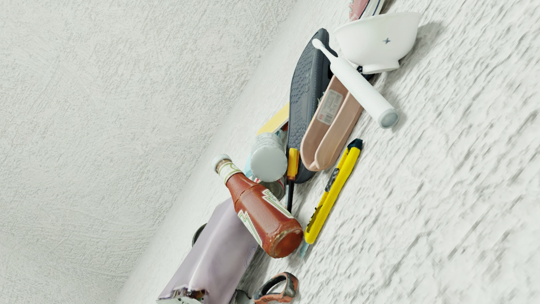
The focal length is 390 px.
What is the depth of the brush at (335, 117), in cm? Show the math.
Edges: (347, 91), (308, 170)
Actual span parallel to the image plane ≈ 12.8 cm
Span in the image = √((347 − 308)² + (170 − 91)²) = 88 px
Depth = focal length × actual span / span in the image = 390 × 12.8 / 88 = 56.7 cm
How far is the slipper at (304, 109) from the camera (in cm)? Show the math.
Edges: (323, 28), (295, 183)
Actual span parallel to the image plane ≈ 26.9 cm
Span in the image = √((323 − 295)² + (183 − 28)²) = 158 px
Depth = focal length × actual span / span in the image = 390 × 26.9 / 158 = 66.4 cm
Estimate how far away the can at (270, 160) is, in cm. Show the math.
Edges: (268, 132), (268, 182)
Actual span parallel to the image plane ≈ 8.5 cm
Span in the image = 182 − 132 = 50 px
Depth = focal length × actual span / span in the image = 390 × 8.5 / 50 = 66.3 cm
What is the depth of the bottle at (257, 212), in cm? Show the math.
Edges: (214, 161), (294, 250)
Actual span parallel to the image plane ≈ 17.7 cm
Span in the image = √((294 − 214)² + (250 − 161)²) = 120 px
Depth = focal length × actual span / span in the image = 390 × 17.7 / 120 = 57.5 cm
